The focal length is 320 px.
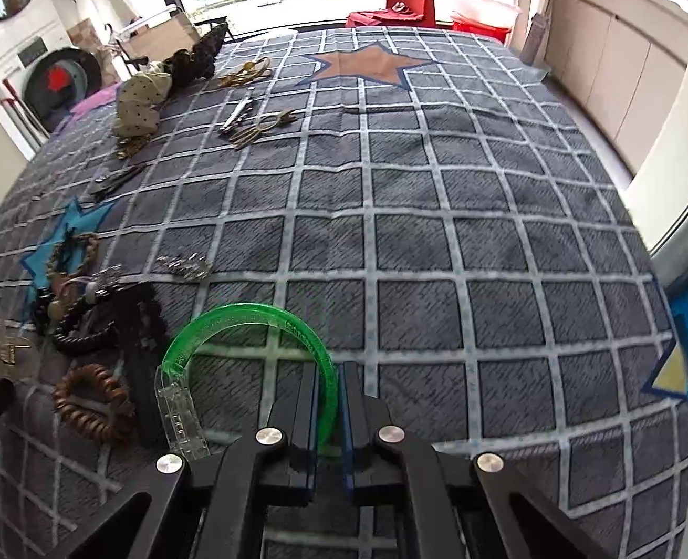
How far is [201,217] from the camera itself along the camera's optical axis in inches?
7.20

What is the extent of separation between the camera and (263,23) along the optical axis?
150.0cm

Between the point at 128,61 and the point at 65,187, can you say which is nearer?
the point at 65,187

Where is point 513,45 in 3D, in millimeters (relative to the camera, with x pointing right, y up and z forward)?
(958, 1297, 1250)

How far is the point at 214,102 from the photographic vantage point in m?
0.27

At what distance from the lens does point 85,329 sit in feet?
0.47

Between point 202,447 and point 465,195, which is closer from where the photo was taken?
point 202,447

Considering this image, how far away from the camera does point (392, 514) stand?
0.324 ft

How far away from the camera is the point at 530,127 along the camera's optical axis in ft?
0.70

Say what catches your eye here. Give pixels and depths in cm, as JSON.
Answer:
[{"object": "green hair clip", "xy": [250, 313], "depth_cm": 13.1}]

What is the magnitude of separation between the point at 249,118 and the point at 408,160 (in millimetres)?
140

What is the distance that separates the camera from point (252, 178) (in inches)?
7.71

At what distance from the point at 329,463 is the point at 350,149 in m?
0.18

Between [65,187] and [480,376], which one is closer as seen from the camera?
[480,376]

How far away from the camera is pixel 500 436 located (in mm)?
110

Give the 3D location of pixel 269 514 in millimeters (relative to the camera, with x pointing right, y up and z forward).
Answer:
(-28, -92, 100)

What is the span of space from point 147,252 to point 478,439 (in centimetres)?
20.3

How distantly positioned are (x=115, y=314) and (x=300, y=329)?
104 millimetres
